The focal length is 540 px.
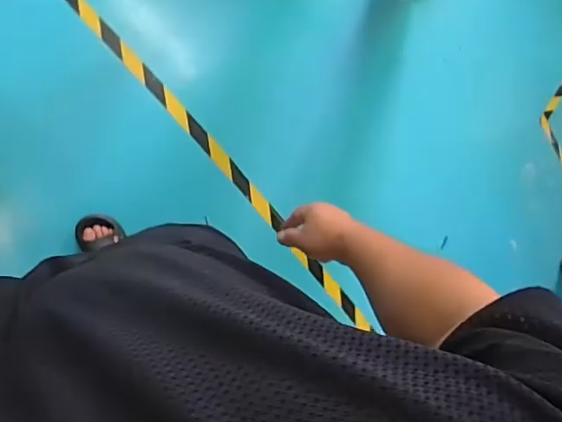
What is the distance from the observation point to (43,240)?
3.964 feet

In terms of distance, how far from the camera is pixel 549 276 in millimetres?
1822

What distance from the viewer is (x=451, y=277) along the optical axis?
0.43 metres

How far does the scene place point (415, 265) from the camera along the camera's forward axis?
466 mm

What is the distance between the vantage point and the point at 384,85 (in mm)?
1526

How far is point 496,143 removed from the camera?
1716mm
